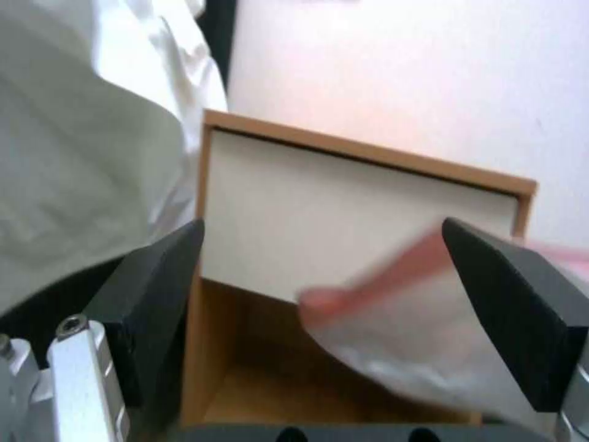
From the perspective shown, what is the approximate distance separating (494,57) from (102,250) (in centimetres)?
72.3

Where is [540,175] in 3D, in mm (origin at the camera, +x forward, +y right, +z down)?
(618, 509, -71)

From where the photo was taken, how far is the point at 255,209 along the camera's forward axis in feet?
1.221

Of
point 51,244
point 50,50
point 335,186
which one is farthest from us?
point 335,186

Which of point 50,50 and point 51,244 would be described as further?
point 51,244

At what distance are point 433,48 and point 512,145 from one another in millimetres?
222

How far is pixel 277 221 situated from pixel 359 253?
104 mm

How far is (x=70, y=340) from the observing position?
2.73 inches

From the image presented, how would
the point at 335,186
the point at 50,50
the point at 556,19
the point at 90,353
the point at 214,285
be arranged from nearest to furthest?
the point at 90,353 → the point at 50,50 → the point at 335,186 → the point at 214,285 → the point at 556,19

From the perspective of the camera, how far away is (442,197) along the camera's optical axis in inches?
13.35

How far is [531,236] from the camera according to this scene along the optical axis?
63.4 centimetres

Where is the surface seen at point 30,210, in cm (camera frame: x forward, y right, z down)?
(19.7, -17.6, -0.5)

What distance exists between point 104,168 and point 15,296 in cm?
8.9

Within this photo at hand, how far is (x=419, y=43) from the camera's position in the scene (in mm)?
624

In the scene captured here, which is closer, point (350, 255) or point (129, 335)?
point (129, 335)

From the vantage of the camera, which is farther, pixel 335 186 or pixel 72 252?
pixel 335 186

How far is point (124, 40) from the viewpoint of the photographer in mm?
147

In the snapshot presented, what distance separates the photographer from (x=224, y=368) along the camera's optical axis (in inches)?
22.68

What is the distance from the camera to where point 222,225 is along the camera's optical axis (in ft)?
1.252

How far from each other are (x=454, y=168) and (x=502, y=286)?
10.29 inches

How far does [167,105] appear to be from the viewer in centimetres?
17.4

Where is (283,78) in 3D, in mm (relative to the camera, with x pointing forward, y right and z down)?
(672, -28, -240)

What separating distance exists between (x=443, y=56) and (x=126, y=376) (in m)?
0.708
